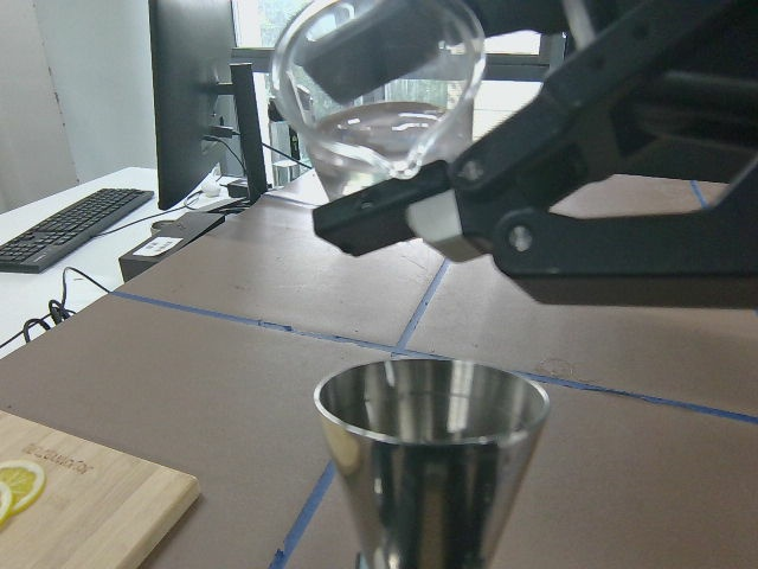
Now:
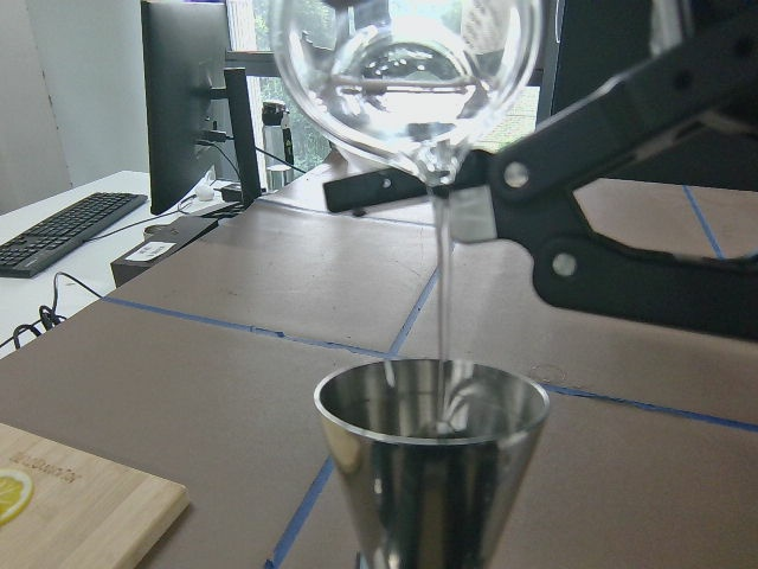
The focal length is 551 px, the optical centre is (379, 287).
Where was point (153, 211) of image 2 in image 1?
[160, 207]
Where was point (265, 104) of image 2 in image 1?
[272, 100]
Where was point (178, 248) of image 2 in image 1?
[185, 243]
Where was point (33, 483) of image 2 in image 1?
[45, 473]
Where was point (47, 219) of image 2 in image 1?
[55, 215]
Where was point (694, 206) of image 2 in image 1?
[701, 200]
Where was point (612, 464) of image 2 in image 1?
[621, 456]
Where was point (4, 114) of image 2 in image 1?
[11, 111]
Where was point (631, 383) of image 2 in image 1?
[639, 377]
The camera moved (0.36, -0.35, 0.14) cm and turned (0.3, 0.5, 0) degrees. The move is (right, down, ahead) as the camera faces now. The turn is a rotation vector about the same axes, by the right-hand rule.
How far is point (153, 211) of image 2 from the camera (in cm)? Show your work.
Same point in image 1: (160, 207)
Lens distortion: small
With the camera's turn undone = (160, 207) rotated by (-0.3, -0.5, 0) degrees = (155, 210)
Parallax in x = 155 − 153 = 2 px, too small to triangulate
Estimated depth ≈ 90.3 cm
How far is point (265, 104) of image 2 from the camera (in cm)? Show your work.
Same point in image 1: (272, 100)
Lens distortion: small
With the camera's turn undone = (272, 100) rotated by (-0.3, -0.5, 0) degrees = (267, 103)
Parallax in x = 267 − 265 = 2 px, too small to triangulate
Estimated depth ≈ 129.6 cm
